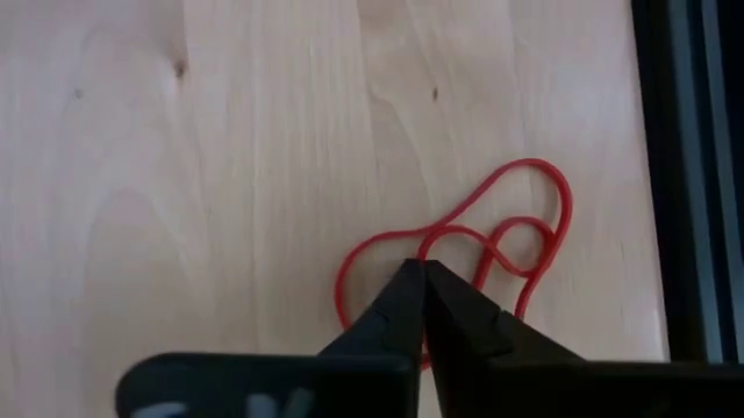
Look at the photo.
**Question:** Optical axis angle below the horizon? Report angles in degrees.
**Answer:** 80 deg

